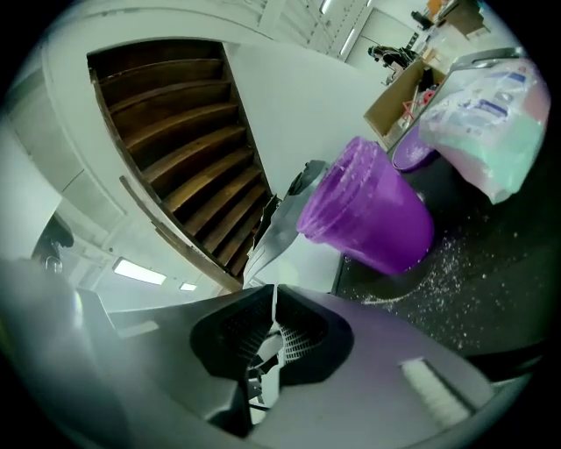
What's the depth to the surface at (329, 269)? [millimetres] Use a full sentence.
From the viewpoint of this photo, the surface at (329, 269) is 449 mm away.

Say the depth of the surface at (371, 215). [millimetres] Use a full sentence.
Measured from the camera, the surface at (371, 215) is 121 mm away.

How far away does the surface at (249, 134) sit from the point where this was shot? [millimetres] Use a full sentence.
The z-distance from the camera to the surface at (249, 134) is 1347 mm.

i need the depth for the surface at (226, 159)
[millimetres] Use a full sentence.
In this image, the depth of the surface at (226, 159) is roughly 1249 mm.

